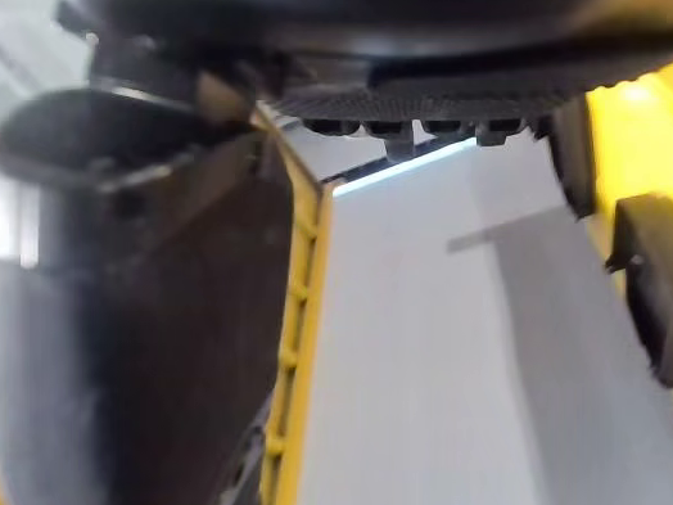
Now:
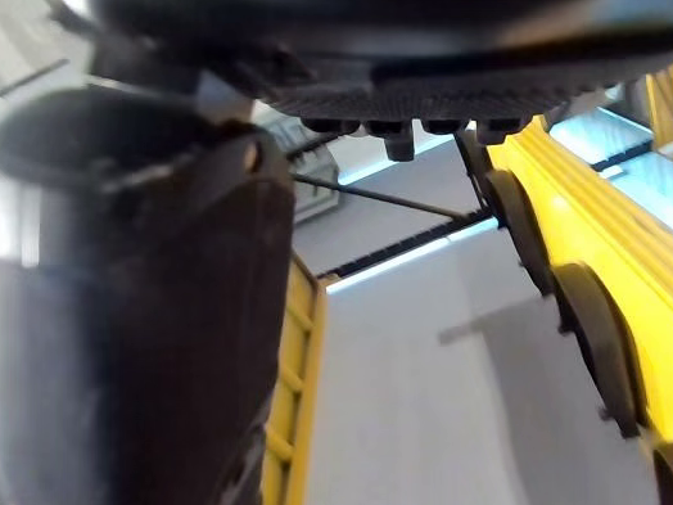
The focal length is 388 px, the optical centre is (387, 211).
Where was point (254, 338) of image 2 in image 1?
on the gripper
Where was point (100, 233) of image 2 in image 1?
on the gripper
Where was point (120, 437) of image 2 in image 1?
on the gripper
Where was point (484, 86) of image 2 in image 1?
on the gripper
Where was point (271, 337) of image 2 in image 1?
on the gripper
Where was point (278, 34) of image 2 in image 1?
on the gripper
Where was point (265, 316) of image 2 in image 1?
on the gripper
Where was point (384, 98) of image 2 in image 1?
on the gripper
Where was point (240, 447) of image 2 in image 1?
on the gripper
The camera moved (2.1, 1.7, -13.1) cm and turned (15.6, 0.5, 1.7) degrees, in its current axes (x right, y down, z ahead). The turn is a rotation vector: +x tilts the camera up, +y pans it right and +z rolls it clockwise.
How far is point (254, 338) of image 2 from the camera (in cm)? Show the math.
Same point in image 1: it moves with the camera, so can't triangulate
Depth by eye ≈ 6.3 cm
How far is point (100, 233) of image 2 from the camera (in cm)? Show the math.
Same point in image 1: it moves with the camera, so can't triangulate
Depth by eye ≈ 4.3 cm
